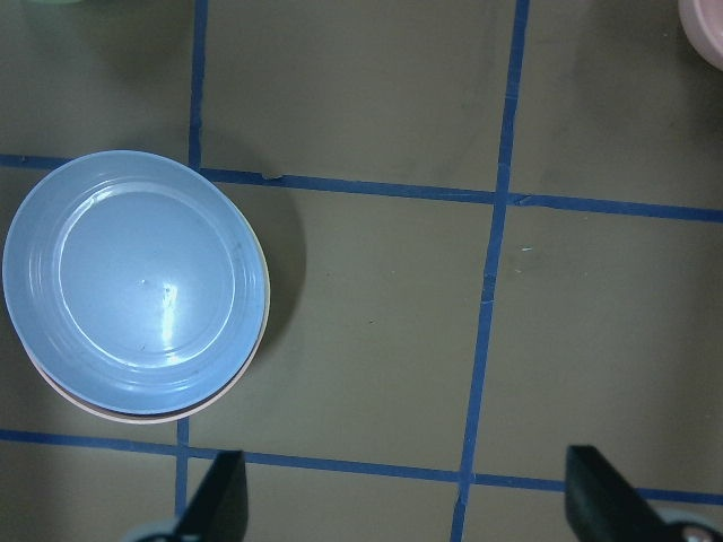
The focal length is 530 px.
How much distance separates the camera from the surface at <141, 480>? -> approx. 18 in
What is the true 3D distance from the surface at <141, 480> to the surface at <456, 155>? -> approx. 15 in
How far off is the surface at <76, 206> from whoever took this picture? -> approx. 16 in
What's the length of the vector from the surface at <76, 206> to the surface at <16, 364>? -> approx. 6 in
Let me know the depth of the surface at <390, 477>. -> approx. 18 in
